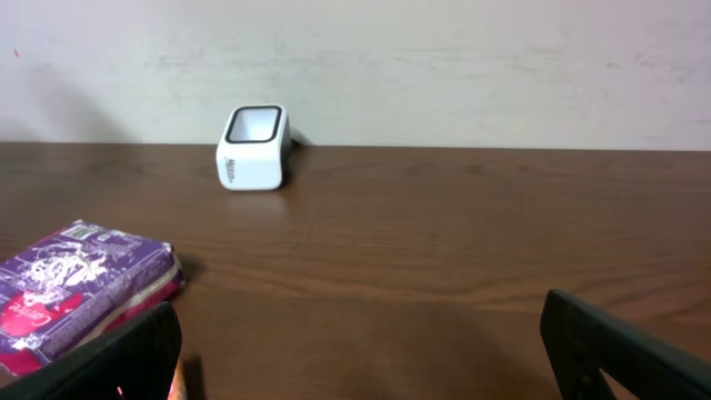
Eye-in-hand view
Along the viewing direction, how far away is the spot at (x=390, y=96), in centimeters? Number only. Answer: 56.7
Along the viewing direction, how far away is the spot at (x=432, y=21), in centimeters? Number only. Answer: 50.7
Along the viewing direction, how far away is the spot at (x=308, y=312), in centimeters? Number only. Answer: 31.4
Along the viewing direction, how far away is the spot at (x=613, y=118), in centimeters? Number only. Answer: 53.8
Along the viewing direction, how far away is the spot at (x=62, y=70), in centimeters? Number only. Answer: 62.2
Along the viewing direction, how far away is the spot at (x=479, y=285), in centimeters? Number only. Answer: 33.2
